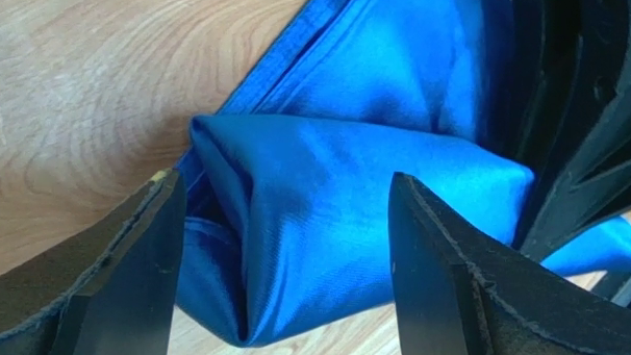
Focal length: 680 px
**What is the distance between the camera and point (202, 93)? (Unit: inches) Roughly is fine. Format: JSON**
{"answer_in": 8}

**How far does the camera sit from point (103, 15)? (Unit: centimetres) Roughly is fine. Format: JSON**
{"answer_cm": 18}

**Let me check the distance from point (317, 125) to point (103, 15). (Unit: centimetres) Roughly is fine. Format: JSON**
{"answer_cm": 7}

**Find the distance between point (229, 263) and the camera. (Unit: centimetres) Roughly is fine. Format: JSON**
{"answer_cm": 19}

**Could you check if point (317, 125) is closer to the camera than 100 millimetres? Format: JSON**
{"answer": false}

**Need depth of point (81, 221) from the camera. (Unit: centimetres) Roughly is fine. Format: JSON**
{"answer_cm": 18}

